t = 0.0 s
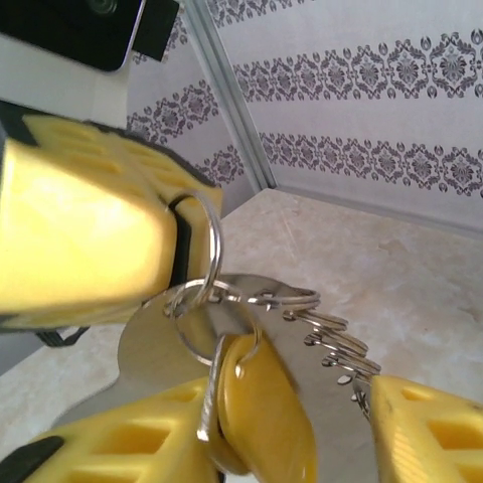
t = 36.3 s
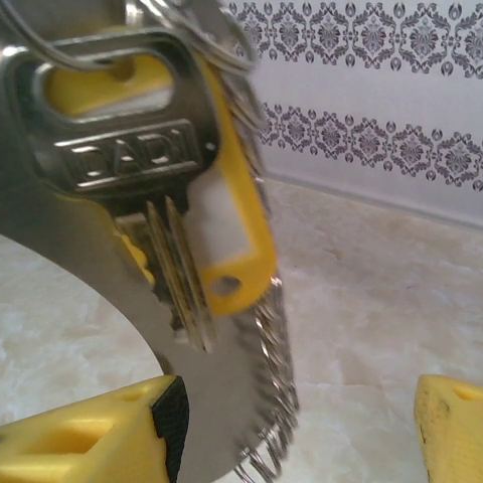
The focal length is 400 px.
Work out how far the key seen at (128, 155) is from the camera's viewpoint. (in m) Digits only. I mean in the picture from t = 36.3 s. 0.070
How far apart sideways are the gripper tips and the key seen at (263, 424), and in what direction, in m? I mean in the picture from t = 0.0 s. 0.008 to the left
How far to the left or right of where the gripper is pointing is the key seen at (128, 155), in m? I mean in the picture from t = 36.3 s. 0.031 to the left
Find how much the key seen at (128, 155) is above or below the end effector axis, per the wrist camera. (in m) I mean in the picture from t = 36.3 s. 0.056 up
